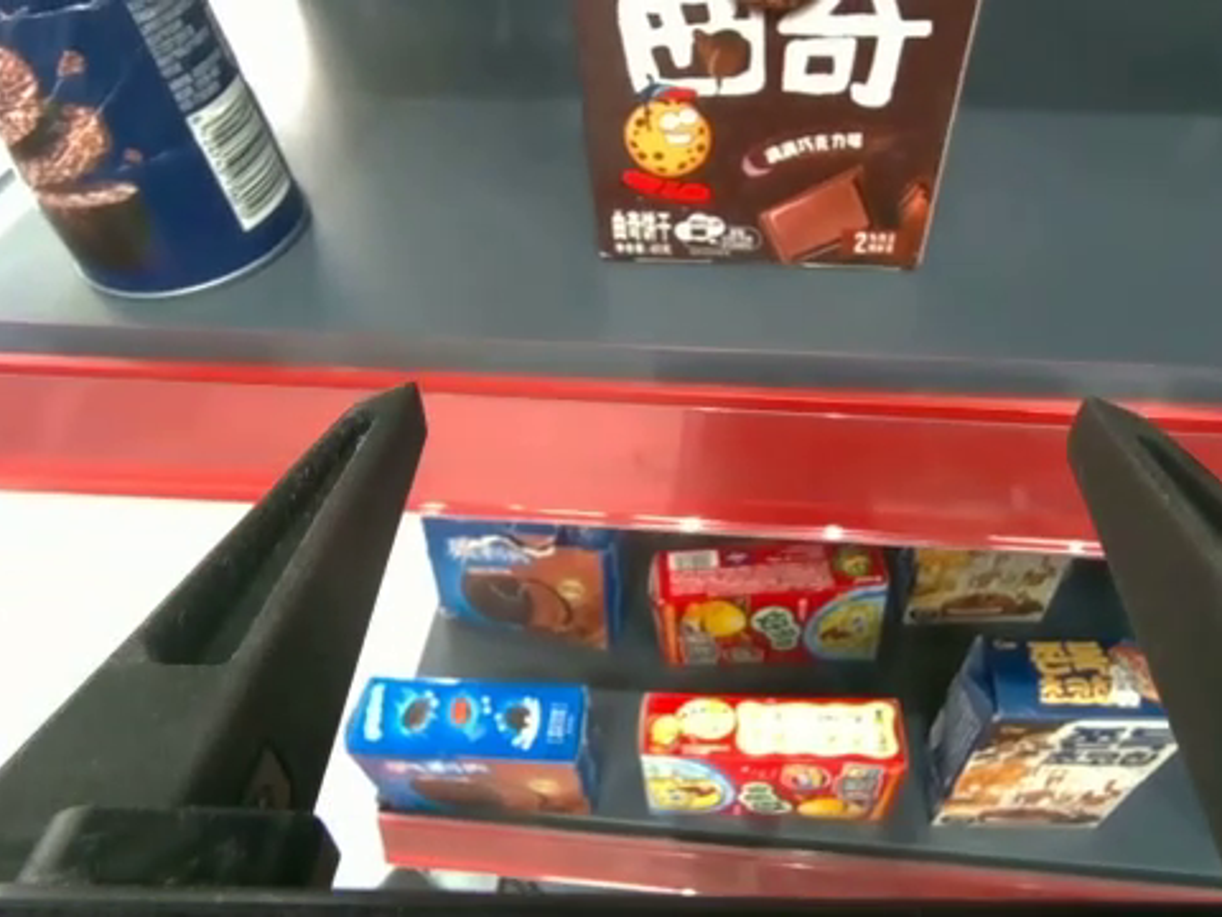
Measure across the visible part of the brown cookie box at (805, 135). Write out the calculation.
Actual size ≈ 8.9 cm
Edge pixels: (586, 135), (948, 135)
Size in the image = 948 − 586 = 362 px
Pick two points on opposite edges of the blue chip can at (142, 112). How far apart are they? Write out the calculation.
Actual size ≈ 5.9 cm
Edge pixels: (19, 171), (237, 67)
Size in the image = √((237 − 19)² + (171 − 67)²) = 242 px
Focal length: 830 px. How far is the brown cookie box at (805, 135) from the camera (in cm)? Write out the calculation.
Distance from the camera = focal length × actual size / size in the image = 830 × 8.9 / 362 = 20.4 cm
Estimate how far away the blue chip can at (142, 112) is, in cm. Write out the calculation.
Distance from the camera = focal length × actual size / size in the image = 830 × 5.9 / 242 = 20.2 cm
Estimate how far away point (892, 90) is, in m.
0.194
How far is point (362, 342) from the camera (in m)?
0.220
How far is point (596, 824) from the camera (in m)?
0.505
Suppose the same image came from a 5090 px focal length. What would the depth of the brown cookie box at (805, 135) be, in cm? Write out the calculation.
Distance from the camera = focal length × actual size / size in the image = 5090 × 8.9 / 362 = 125.1 cm
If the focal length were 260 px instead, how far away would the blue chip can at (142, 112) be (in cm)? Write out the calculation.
Distance from the camera = focal length × actual size / size in the image = 260 × 5.9 / 242 = 6.3 cm
